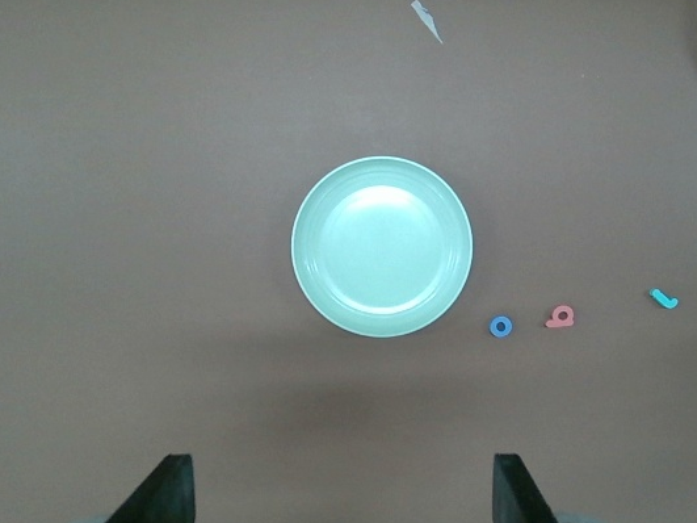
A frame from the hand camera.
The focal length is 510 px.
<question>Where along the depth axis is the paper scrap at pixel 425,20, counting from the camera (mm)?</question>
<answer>555</answer>
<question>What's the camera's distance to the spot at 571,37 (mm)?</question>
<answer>551</answer>
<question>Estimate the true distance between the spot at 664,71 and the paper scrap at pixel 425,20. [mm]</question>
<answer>274</answer>
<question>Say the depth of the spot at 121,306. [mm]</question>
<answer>593</answer>
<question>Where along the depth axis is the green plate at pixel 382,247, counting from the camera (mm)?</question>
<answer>573</answer>
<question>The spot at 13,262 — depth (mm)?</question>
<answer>593</answer>
